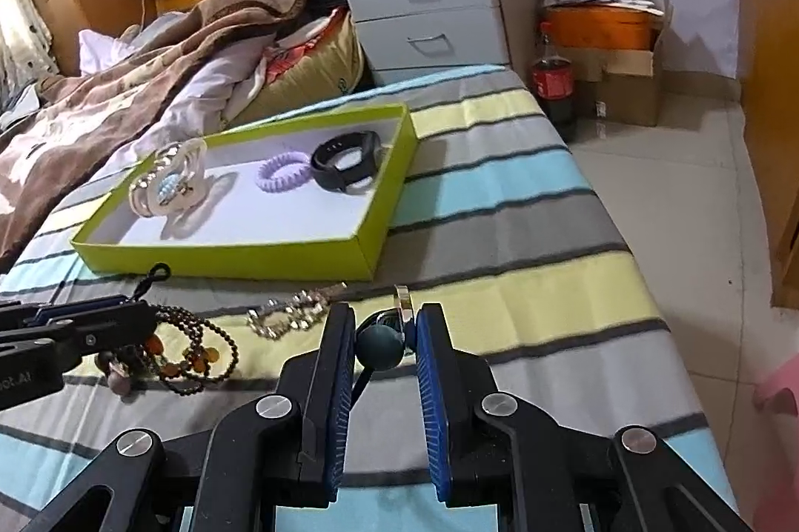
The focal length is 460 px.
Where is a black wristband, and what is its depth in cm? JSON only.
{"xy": [336, 179], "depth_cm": 32.5}
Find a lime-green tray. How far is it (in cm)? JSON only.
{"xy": [324, 256], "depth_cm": 24.6}
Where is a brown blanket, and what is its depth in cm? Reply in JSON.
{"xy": [52, 153], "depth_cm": 81.3}
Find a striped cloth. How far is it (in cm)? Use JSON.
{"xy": [501, 233], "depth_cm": 25.3}
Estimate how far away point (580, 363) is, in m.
0.175
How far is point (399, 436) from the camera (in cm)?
17.4
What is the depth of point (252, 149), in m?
0.406
